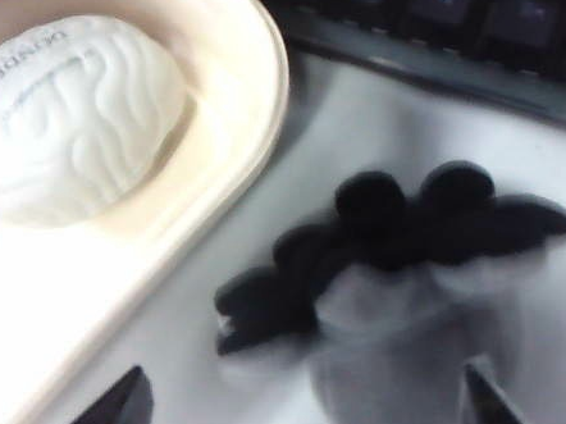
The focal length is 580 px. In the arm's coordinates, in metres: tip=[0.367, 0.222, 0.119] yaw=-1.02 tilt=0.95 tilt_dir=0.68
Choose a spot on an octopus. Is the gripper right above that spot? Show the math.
Octopus: pixel (391, 274)
Where the gripper would land: (342, 373)
Gap right in the image ≈ 0.014 m
Gap up in the image ≈ 0.016 m
Image right, in the arm's axes = (cos(yaw), sin(yaw)) = (cos(-1.02), sin(-1.02)) = (0.523, -0.852)
Image up, in the arm's axes = (-sin(yaw), cos(yaw)) = (0.852, 0.523)
Move = gap right × image right + gap up × image up = 0.014 × (0.523, -0.852) + 0.016 × (0.852, 0.523) = (0.021, -0.004) m
Goal = tip + move = (0.367, 0.222) + (0.021, -0.004) = (0.388, 0.218) m
Length of the move = √(0.021² + (-0.004)²) = 0.021 m
Lined up (within 0.02 m)? 0.021 ≥ 0.02, so no
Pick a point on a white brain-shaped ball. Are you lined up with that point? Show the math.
White brain-shaped ball: pixel (64, 121)
Where the gripper would land: (342, 373)
Gap right in the image ≈ -0.081 m
Gap up in the image ≈ 0.064 m
Image right, in the arm's axes = (cos(yaw), sin(yaw)) = (cos(-1.02), sin(-1.02)) = (0.523, -0.852)
Image up, in the arm's axes = (-sin(yaw), cos(yaw)) = (0.852, 0.523)
Move = gap right × image right + gap up × image up = -0.081 × (0.523, -0.852) + 0.064 × (0.852, 0.523) = (0.012, 0.102) m
Goal = tip + move = (0.367, 0.222) + (0.012, 0.102) = (0.379, 0.324) m
Length of the move = √(0.012² + 0.102²) = 0.103 m
Lined up (within 0.02 m)? 0.103 ≥ 0.02, so no
